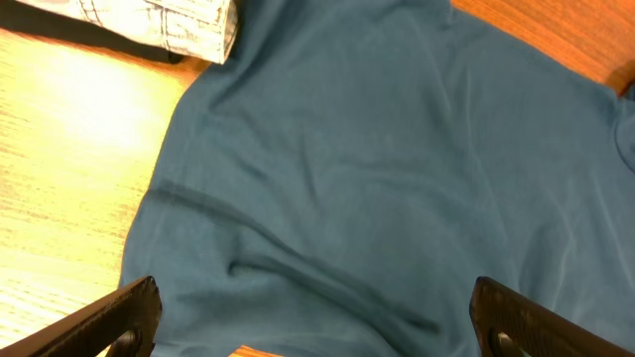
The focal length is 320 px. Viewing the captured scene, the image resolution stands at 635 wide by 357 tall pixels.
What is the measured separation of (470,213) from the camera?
338 mm

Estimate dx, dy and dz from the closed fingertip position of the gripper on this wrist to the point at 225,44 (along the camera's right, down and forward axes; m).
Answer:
(-0.065, -0.131, 0.135)

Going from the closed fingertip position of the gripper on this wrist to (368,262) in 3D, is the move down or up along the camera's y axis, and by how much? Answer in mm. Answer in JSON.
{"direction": "down", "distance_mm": 46}

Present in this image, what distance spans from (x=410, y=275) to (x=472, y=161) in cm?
13.6

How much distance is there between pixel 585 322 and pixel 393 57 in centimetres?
38.7

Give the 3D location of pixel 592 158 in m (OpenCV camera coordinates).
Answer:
(0.325, -0.025, 0.376)

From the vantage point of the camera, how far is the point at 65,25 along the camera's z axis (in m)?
0.236

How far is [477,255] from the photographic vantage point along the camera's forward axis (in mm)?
341

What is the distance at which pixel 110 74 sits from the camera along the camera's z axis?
0.837ft

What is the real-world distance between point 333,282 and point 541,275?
24.6 cm

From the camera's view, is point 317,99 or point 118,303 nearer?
point 118,303

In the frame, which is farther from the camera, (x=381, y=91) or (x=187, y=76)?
(x=381, y=91)

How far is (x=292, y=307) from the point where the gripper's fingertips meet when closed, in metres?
0.218

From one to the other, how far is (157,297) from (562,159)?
42.9 cm

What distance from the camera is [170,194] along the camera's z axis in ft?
0.879

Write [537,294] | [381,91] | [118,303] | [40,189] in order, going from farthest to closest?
[537,294] → [381,91] → [40,189] → [118,303]

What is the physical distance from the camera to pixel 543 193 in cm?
36.0

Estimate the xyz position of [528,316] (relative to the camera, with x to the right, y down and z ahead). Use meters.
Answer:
(0.047, 0.030, 0.070)

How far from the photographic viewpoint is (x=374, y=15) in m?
0.307

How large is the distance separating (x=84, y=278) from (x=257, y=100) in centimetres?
20.1

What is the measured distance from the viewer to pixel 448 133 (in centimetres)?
32.9

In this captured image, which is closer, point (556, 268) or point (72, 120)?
point (72, 120)

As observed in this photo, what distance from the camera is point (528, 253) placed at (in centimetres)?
35.7

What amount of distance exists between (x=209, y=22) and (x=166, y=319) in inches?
9.26

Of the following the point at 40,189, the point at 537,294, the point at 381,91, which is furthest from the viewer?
the point at 537,294

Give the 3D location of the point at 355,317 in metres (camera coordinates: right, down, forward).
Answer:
(0.037, 0.134, 0.310)

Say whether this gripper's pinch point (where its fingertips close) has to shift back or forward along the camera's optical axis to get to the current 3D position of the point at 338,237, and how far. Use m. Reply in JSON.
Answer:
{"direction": "forward", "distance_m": 0.209}
